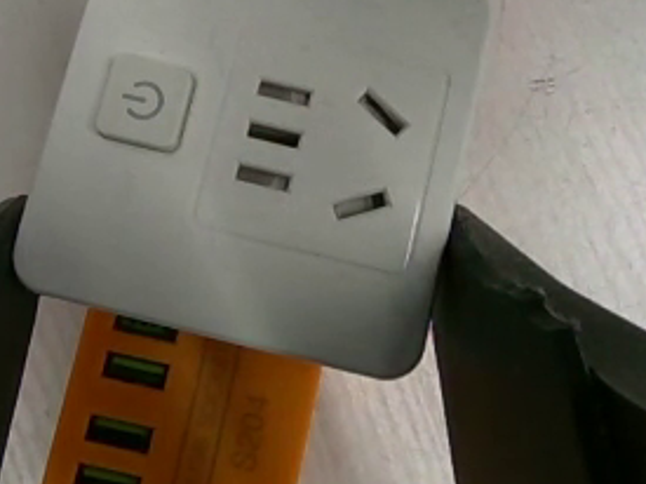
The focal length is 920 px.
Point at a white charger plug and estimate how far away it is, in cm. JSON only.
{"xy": [250, 175], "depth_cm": 12.9}
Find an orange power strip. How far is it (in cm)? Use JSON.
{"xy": [170, 480], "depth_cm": 15.9}
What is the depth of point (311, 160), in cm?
12.9
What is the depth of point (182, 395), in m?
0.16
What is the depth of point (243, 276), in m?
0.13
